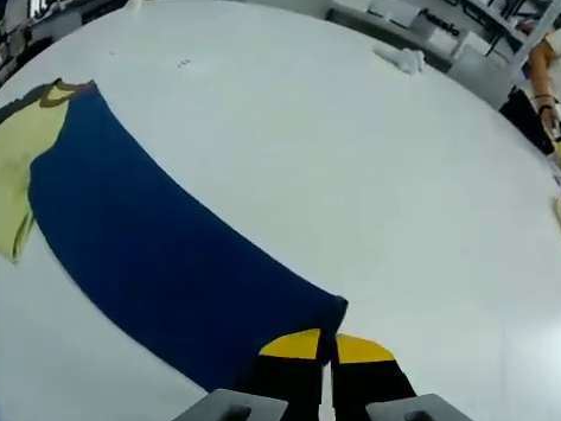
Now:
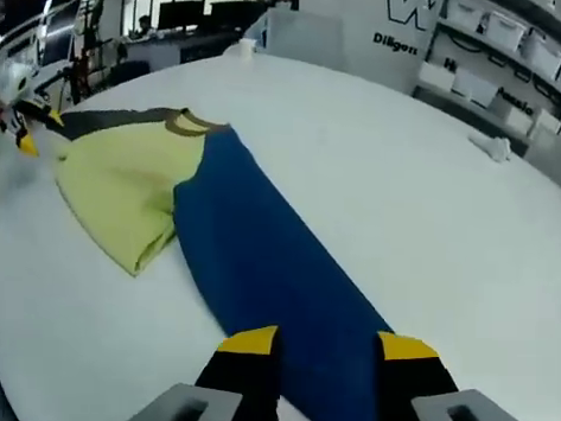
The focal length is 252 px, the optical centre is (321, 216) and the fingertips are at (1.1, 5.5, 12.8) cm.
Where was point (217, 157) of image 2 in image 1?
[75, 119]
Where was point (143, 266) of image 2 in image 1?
[19, 251]
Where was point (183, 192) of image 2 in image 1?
[39, 167]
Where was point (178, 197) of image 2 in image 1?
[34, 174]
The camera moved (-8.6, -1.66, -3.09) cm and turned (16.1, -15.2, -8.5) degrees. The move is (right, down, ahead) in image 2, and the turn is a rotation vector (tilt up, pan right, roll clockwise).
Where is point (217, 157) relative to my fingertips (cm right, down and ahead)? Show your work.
Match in image 1: (75, 119)
Lens distortion: too large to triangulate
Estimated depth ≈ 30.1 cm
Right of the camera ≈ -13.6 cm
Down from the camera ≈ -7.7 cm
From the fingertips = (right, down, depth) - fingertips = (-13.6, -7.7, 30.1) - (1.1, 5.5, 12.8) = (-14.7, -13.2, 17.3) cm
Between the fingers? no
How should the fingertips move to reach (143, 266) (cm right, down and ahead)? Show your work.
Match in image 1: (19, 251)
Lens distortion: too large to triangulate
Estimated depth ≈ 17.8 cm
Right of the camera ≈ -15.8 cm
Down from the camera ≈ 4.4 cm
From the fingertips = (right, down, depth) - fingertips = (-15.8, 4.4, 17.8) - (1.1, 5.5, 12.8) = (-16.9, -1.1, 5.0) cm
Between the fingers? no
